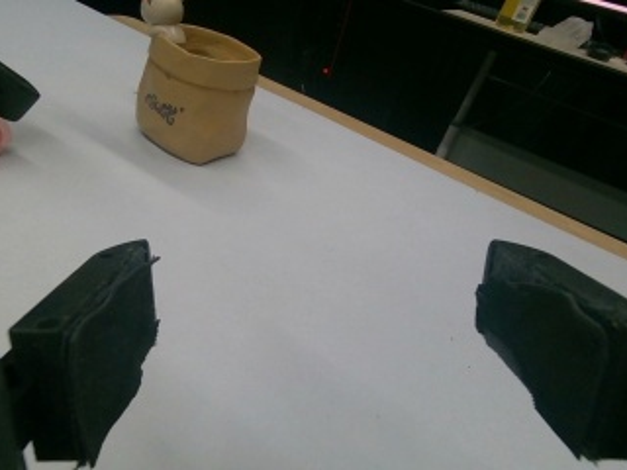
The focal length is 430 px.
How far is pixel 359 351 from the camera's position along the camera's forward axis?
0.207 metres

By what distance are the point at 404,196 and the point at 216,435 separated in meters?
0.255

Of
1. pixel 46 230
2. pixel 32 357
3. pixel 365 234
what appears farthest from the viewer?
pixel 365 234

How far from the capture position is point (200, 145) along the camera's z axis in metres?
0.295

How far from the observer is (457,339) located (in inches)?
9.22

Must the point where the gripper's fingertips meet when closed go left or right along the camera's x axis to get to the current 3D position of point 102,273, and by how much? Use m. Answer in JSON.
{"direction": "left", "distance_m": 0.040}

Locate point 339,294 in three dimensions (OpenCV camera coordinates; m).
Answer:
(0.014, 0.033, 0.236)

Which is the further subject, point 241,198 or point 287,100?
point 287,100

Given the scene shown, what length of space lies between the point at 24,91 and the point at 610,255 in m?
0.452

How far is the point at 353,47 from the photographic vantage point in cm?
176.7

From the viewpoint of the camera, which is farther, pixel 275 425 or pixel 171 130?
pixel 171 130

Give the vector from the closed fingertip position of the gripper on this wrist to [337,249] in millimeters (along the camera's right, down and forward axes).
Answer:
(15, 3, 158)

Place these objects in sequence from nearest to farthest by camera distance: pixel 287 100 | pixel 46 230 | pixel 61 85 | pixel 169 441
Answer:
pixel 169 441
pixel 46 230
pixel 61 85
pixel 287 100

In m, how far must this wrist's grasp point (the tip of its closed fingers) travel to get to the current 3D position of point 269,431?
0.085

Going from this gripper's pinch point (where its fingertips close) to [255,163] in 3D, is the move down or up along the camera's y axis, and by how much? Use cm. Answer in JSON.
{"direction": "up", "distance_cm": 6.3}

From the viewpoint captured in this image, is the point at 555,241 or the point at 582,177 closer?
the point at 555,241

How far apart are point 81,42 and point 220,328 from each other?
425 mm

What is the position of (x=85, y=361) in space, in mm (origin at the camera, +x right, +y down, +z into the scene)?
(-35, 19, 63)

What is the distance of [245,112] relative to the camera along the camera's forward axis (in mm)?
309

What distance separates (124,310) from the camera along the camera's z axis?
0.076 meters

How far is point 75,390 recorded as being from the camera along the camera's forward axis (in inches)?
2.39

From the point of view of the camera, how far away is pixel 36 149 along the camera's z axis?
0.264 metres

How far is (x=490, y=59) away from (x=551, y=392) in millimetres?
1632

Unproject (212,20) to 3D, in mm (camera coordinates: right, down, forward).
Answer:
(-436, -925, 1800)

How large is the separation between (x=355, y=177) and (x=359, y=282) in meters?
0.137

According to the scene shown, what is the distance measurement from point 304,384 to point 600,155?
5.570ft

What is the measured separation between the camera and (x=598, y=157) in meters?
1.529
